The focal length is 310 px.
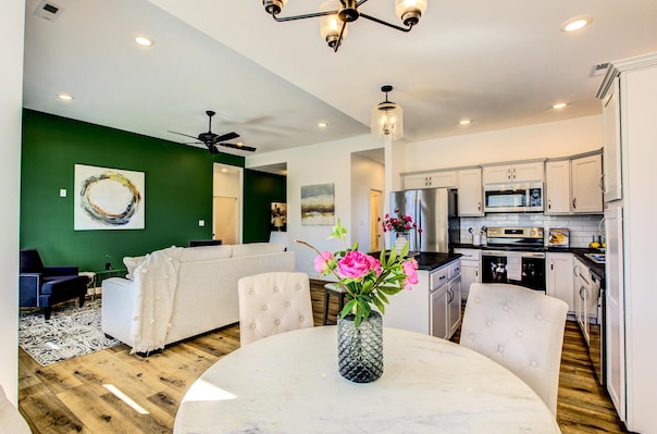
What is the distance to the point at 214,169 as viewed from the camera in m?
7.82

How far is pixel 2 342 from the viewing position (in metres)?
1.52

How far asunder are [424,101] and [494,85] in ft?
2.44

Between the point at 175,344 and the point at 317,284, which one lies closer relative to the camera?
the point at 175,344

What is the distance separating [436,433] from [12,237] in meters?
2.08

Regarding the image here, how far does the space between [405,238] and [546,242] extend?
2.66 meters

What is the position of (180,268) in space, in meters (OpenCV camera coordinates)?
(-1.50, 0.52, 3.12)

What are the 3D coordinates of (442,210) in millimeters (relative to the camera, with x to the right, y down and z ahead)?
(1709, -99, 4694)

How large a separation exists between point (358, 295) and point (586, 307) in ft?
11.0

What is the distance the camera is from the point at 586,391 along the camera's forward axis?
7.61ft

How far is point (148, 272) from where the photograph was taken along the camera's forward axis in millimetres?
2842

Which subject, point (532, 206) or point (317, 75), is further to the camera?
point (532, 206)

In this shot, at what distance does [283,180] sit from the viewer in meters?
9.15

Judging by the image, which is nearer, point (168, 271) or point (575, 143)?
point (168, 271)

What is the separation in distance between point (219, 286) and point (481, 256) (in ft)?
11.7

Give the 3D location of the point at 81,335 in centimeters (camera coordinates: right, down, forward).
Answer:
(-269, 129, 336)

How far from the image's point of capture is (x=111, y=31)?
8.64ft

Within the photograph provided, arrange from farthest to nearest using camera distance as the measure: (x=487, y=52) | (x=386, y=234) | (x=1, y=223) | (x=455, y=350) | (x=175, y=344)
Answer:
(x=386, y=234) → (x=175, y=344) → (x=487, y=52) → (x=1, y=223) → (x=455, y=350)

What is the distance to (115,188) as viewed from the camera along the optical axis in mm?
5508

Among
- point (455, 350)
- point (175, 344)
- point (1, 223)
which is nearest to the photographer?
point (455, 350)

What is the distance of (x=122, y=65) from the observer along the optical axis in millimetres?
3262

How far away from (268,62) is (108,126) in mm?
4349

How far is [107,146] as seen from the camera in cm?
544
